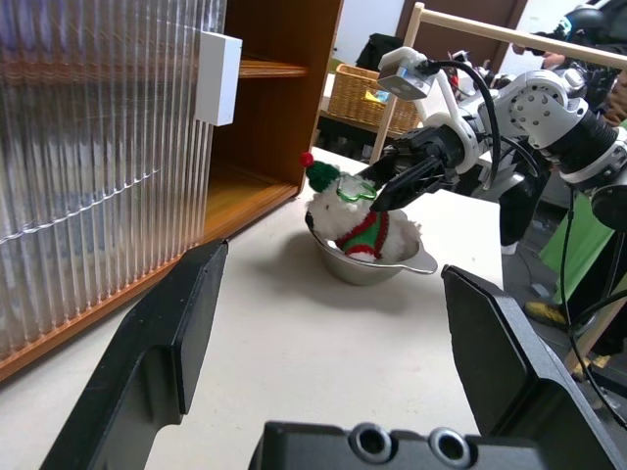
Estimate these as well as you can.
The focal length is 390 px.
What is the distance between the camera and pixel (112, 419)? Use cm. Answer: I'd estimate 5.9 centimetres.
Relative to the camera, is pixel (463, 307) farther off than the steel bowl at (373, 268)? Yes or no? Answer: no
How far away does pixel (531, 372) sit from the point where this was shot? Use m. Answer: 0.069 metres, roughly.
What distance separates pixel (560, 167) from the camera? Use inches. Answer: It's about 15.4 inches away.
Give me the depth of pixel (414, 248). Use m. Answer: Somewhere near 0.392 metres.
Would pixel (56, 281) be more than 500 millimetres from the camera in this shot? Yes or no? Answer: no
